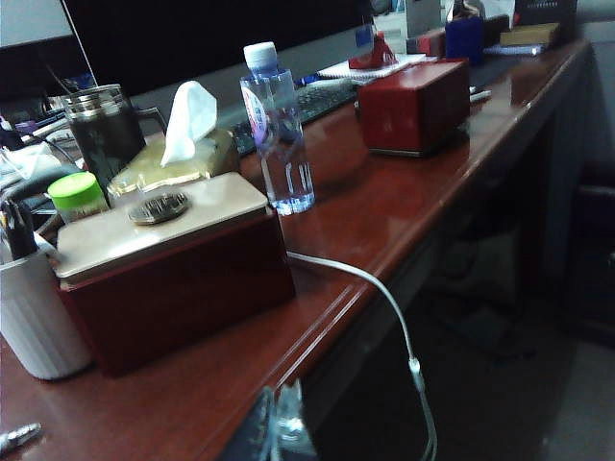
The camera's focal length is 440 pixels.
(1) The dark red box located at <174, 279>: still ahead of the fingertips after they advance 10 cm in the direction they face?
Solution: yep
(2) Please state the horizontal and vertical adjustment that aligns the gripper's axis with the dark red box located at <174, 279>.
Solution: left by 9.5 cm, down by 11.5 cm
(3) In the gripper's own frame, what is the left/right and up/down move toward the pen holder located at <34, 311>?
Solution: left by 18.7 cm, down by 12.5 cm
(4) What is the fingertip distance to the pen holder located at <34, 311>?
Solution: about 27.8 cm
